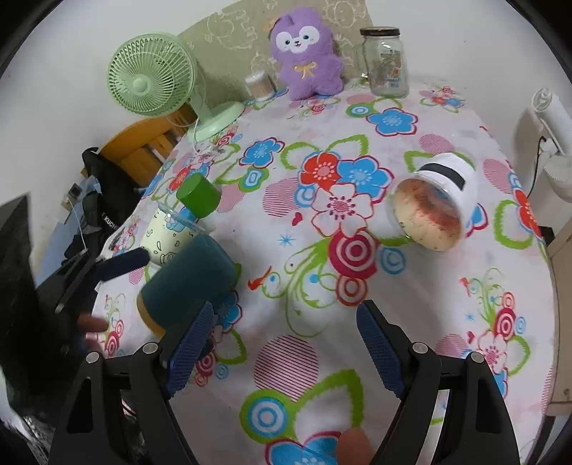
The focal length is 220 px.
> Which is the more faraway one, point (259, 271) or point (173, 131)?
Point (173, 131).
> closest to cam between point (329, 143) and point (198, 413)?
Point (198, 413).
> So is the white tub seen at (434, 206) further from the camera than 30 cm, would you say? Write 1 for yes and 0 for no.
0
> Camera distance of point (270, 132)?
35.9 cm.
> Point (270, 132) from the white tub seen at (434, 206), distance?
29.7 cm.
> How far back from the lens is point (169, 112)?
38.0 cm.
